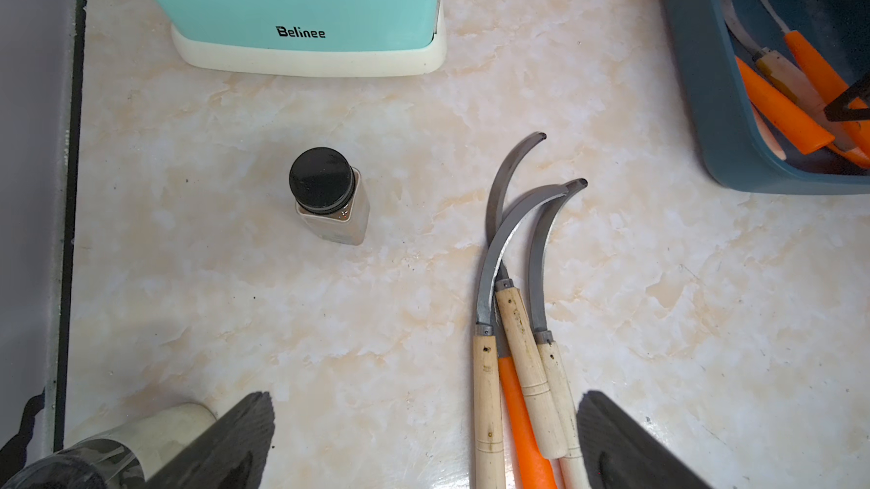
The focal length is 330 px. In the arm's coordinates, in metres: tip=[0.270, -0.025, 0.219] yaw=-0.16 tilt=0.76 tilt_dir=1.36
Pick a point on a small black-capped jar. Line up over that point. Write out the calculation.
Small black-capped jar: at (328, 189)
Where the gripper would land: (409, 357)
Offset right in the picture ≈ -0.057 m
Offset up in the picture ≈ 0.106 m
Picture right, in the arm's axes = (cos(yaw), sin(yaw)) = (cos(-0.16), sin(-0.16)) = (0.987, -0.159)
Picture up, in the arm's axes = (-sin(yaw), cos(yaw)) = (0.159, 0.987)
Move = offset right · picture right + offset up · picture up = -0.057 · (0.987, -0.159) + 0.106 · (0.159, 0.987) = (-0.039, 0.114) m
Goal = tip + move = (0.270, -0.025) + (-0.039, 0.114) = (0.231, 0.089) m
Length of the move = √((-0.039)² + 0.114²) = 0.120 m
Lined up before the move (within 0.02 m)? 0.120 ≥ 0.02, so no
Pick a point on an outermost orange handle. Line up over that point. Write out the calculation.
Outermost orange handle: at (540, 488)
Where the gripper would land: (409, 357)
Offset right in the picture ≈ 0.104 m
Offset up in the picture ≈ -0.091 m
Picture right, in the arm's axes = (cos(yaw), sin(yaw)) = (cos(-0.16), sin(-0.16)) = (0.987, -0.159)
Picture up, in the arm's axes = (-sin(yaw), cos(yaw)) = (0.159, 0.987)
Move = offset right · picture right + offset up · picture up = 0.104 · (0.987, -0.159) + (-0.091) · (0.159, 0.987) = (0.088, -0.106) m
Goal = tip + move = (0.270, -0.025) + (0.088, -0.106) = (0.358, -0.131) m
Length of the move = √(0.088² + (-0.106)²) = 0.138 m
Lined up before the move (within 0.02 m)? 0.138 ≥ 0.02, so no
